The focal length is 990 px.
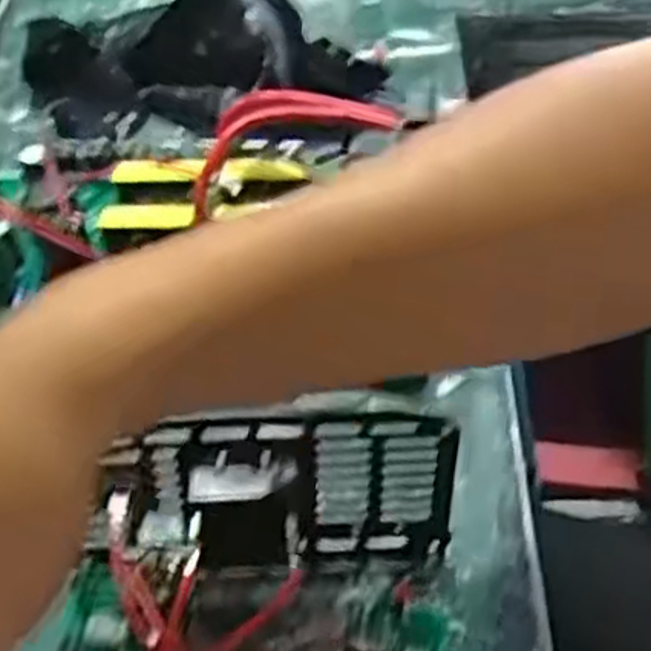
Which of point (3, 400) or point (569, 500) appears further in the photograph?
point (569, 500)

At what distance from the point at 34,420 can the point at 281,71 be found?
32.4 cm

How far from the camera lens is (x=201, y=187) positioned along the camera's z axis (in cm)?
42.4

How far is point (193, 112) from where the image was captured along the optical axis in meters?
0.538

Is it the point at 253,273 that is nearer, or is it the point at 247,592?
the point at 253,273

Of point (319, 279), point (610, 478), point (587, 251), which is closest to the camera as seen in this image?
point (319, 279)

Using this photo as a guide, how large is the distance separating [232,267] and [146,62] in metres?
0.375

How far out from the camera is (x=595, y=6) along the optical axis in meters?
0.616

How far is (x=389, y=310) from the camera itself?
266 mm

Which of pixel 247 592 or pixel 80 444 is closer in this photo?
pixel 80 444

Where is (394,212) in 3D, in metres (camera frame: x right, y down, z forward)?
(0.018, -0.029, 0.256)

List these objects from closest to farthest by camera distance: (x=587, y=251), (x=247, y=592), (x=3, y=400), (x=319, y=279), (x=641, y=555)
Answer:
(x=3, y=400) < (x=319, y=279) < (x=587, y=251) < (x=247, y=592) < (x=641, y=555)

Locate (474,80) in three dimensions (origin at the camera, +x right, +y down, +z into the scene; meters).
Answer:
(0.098, -0.161, 0.657)

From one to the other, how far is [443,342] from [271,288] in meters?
0.069

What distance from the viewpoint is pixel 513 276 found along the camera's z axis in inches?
10.79

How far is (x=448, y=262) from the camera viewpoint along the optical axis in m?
0.260

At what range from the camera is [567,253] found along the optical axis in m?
0.272

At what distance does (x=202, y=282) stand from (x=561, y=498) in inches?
34.82

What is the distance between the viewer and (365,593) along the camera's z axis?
0.348m

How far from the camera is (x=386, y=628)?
0.334 metres

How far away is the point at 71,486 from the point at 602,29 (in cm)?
51.0

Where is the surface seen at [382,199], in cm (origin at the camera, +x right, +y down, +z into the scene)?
(1.5, -3.2, 25.7)

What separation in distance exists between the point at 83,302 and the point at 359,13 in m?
0.453
